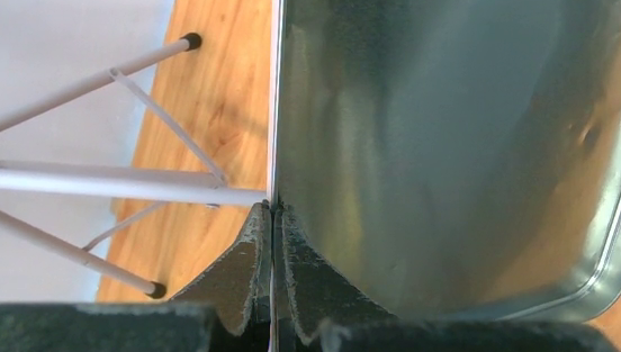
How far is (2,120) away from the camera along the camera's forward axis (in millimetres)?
338

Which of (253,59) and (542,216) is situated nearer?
(542,216)

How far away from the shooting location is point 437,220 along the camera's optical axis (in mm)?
196

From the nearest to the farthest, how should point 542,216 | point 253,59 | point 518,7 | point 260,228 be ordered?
point 260,228, point 518,7, point 542,216, point 253,59

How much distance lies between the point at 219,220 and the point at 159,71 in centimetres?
22.1

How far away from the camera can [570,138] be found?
213mm

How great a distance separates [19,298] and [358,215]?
1.934 feet

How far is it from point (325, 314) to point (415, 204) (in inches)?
4.75

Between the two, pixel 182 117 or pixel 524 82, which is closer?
pixel 524 82

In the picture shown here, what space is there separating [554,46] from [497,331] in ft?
0.605

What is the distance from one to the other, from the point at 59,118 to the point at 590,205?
550mm

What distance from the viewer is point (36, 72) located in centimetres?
52.0

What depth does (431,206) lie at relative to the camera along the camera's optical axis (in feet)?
0.628

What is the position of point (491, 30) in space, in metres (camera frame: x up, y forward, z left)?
(0.052, 0.174, -0.064)

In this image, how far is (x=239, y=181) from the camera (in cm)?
52.4

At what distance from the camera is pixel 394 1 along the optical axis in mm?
150

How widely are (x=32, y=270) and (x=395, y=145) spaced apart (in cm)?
58.3

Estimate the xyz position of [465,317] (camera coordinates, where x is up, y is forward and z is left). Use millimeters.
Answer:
(-63, 225, -69)

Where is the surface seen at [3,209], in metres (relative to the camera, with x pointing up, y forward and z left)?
(-0.039, 0.535, 0.352)

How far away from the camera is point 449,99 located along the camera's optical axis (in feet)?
0.578

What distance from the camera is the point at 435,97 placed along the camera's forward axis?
173 millimetres

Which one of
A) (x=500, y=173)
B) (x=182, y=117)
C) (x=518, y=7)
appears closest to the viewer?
(x=518, y=7)
